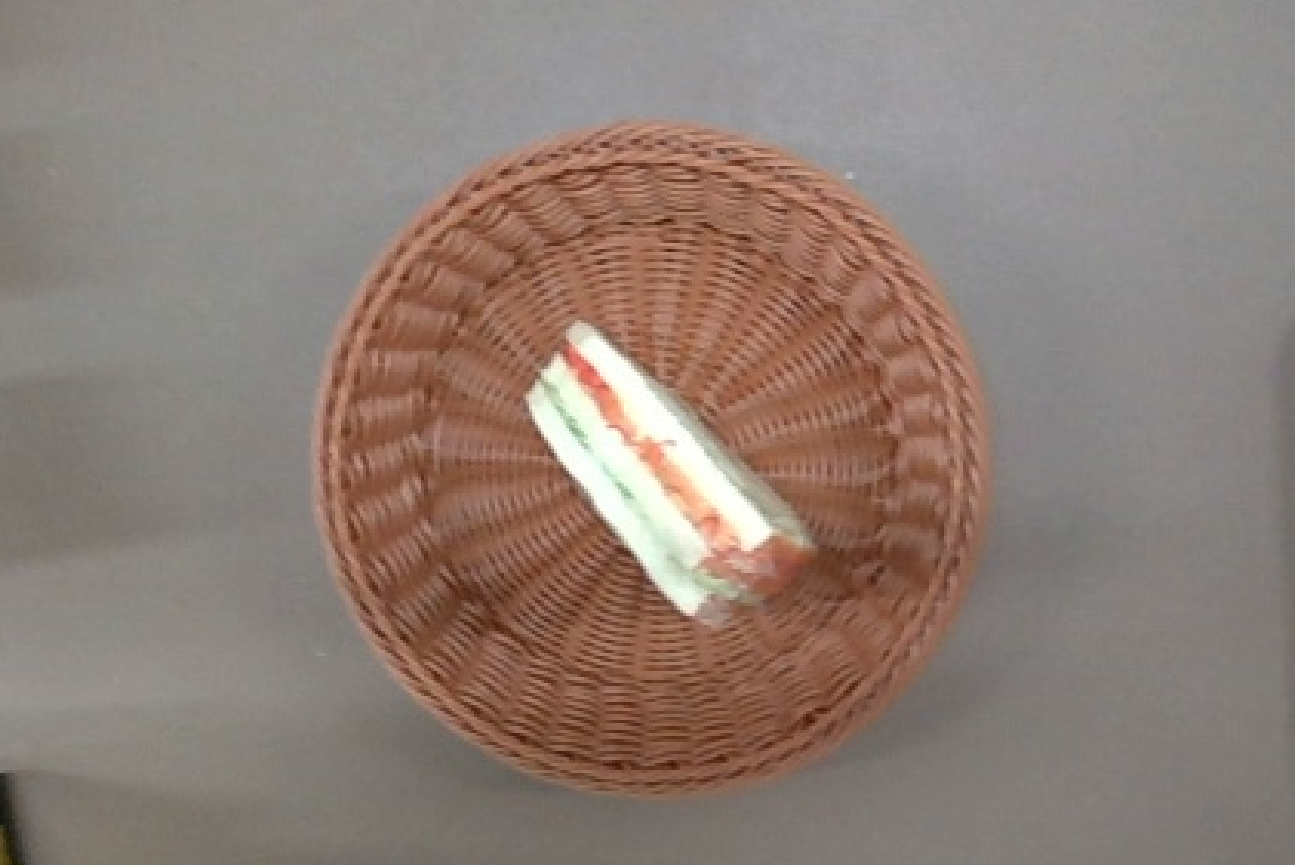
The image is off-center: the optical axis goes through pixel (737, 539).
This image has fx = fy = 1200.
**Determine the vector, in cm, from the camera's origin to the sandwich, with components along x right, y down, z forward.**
(-2.8, -2.4, 47.4)

